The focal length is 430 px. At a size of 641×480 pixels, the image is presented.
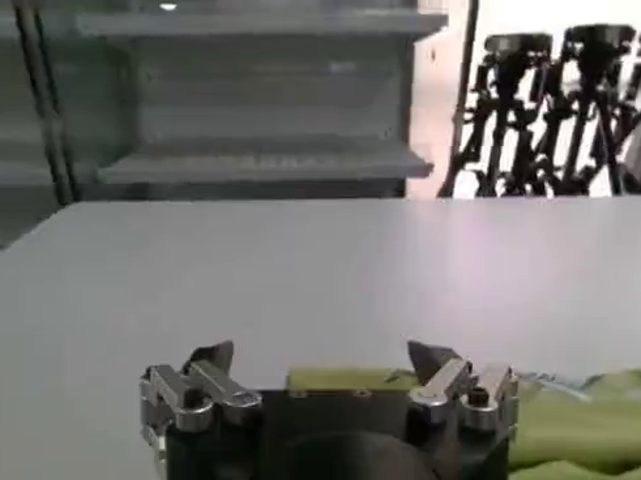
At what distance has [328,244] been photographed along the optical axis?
0.542 metres

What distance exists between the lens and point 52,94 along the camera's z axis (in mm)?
945

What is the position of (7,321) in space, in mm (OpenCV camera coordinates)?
(-286, 75, 374)

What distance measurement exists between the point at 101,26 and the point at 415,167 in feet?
2.818

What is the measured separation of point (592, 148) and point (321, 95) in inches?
36.22

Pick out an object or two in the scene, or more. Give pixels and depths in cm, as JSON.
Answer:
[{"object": "shirt", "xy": [609, 412], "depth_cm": 29.1}]

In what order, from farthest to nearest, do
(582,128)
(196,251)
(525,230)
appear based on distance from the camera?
(582,128) → (525,230) → (196,251)

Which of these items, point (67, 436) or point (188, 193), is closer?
point (67, 436)

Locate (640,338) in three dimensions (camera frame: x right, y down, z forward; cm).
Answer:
(27.0, 8.4, 37.6)

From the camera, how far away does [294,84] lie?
4.634 ft

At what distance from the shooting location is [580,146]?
4.481ft

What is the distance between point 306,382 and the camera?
297 mm

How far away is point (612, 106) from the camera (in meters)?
1.426

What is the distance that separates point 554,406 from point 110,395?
0.307m

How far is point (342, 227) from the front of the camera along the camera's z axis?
0.593m

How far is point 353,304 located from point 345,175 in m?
0.791

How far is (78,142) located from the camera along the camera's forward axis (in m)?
1.052

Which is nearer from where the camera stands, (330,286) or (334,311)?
(334,311)
